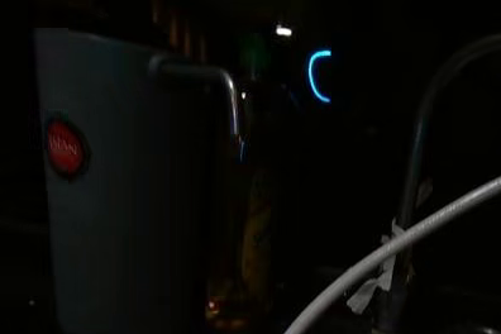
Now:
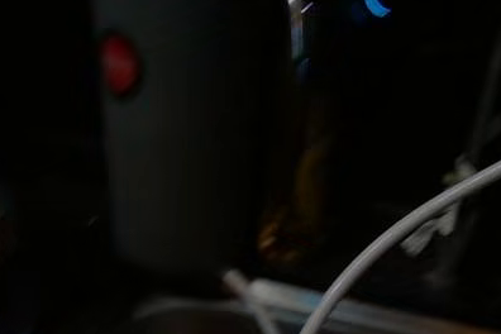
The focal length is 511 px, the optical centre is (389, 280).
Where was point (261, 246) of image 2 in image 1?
[208, 315]
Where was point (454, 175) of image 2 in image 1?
[389, 236]
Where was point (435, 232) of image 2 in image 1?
[376, 289]
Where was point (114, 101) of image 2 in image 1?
[60, 182]
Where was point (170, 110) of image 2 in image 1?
[115, 189]
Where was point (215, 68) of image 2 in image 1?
[159, 149]
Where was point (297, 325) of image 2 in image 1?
out of view
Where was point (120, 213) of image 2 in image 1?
[64, 290]
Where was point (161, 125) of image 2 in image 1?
[106, 203]
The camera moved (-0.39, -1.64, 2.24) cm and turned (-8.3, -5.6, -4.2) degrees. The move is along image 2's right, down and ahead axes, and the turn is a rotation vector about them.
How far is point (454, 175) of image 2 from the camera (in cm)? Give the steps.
In image 1: (389, 236)
Lens distortion: small
Corrected for the turn = (389, 236) rotated by (8.3, 5.6, 4.2) degrees = (446, 162)
Shift in y = 162 - 175 = -13 px
Pixels from centre = 162 - 280 = -118 px
Depth = (focal length × move down - pixels from centre × move ahead) / shift = (511 × (-1.64) - (-118) × 2.24) / (-13) = (-838.04 - (-264.32)) / (-13) = -573.72 / (-13) = 44.1 cm
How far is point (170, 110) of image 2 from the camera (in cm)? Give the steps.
In image 1: (115, 189)
Lens distortion: small
Corrected for the turn = (115, 189) rotated by (8.3, 5.6, 4.2) degrees = (177, 98)
Shift in y = 98 - 110 = -12 px
Pixels from centre = 98 - 280 = -182 px
Depth = (focal length × move down - pixels from centre × move ahead) / shift = (511 × (-1.64) - (-182) × 2.24) / (-12) = (-838.04 - (-407.68)) / (-12) = -430.36 / (-12) = 35.9 cm
